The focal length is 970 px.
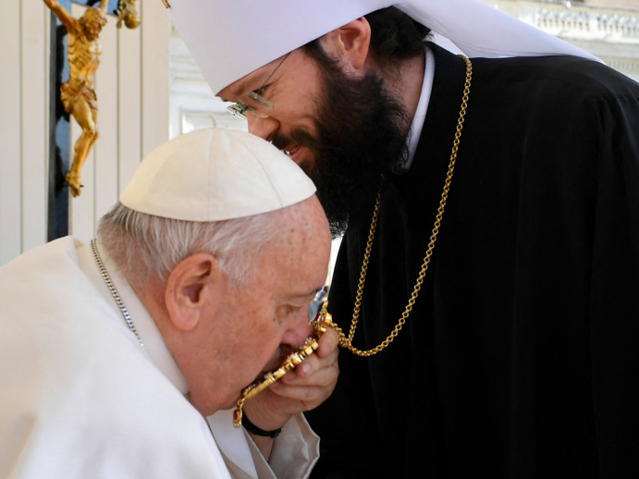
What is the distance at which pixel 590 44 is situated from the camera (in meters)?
20.8

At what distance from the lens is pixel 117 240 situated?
58.9 inches

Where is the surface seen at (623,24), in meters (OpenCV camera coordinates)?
(6.80, -4.81, 21.54)

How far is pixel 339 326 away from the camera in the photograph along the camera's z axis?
2.18m

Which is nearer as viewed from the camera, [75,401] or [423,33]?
[75,401]

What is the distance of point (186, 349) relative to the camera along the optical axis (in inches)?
57.9

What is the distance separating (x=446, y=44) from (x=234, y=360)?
106cm

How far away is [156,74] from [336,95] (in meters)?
2.38

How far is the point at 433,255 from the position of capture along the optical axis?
6.17 ft

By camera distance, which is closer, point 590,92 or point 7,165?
point 590,92

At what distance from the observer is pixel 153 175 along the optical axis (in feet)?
4.94

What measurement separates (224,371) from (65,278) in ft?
0.93

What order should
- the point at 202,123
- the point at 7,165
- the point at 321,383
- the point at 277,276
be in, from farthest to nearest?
1. the point at 202,123
2. the point at 7,165
3. the point at 321,383
4. the point at 277,276

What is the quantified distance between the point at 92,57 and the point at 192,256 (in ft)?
8.49

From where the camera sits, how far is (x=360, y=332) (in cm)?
213

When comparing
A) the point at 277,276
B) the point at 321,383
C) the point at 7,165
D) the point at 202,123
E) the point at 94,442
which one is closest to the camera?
the point at 94,442

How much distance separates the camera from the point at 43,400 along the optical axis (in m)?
1.23

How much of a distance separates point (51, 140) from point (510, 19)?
2268 millimetres

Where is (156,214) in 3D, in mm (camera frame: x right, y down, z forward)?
(-243, -37, 1448)

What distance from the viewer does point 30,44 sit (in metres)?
3.72

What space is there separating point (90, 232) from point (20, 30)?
827 mm

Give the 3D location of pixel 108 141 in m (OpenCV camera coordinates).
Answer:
(-0.87, -0.41, 4.03)

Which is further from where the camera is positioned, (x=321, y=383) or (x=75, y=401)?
(x=321, y=383)
